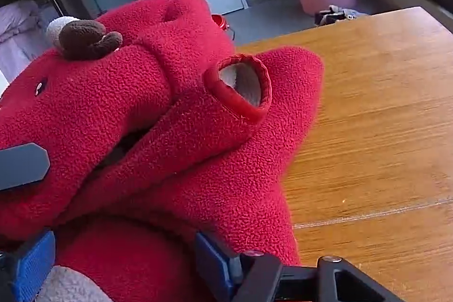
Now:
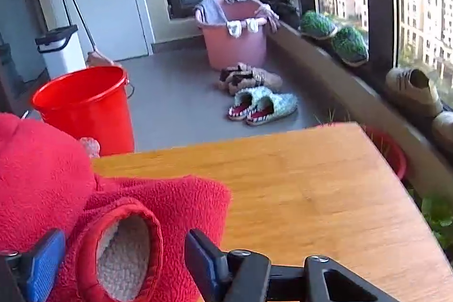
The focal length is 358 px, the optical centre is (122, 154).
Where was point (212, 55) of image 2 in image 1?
[304, 0]
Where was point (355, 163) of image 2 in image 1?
[419, 35]
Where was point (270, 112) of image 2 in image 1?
hidden
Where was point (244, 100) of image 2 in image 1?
hidden
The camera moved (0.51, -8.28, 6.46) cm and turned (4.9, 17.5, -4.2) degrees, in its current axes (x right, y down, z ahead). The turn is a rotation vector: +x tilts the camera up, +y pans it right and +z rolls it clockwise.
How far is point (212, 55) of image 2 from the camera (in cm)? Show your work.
Same point in image 1: (304, 0)
Lens distortion: too large to triangulate
Estimated depth ~ 191.1 cm
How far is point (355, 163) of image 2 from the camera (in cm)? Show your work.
Same point in image 1: (419, 35)
Lens distortion: too large to triangulate
Estimated depth ~ 27.2 cm
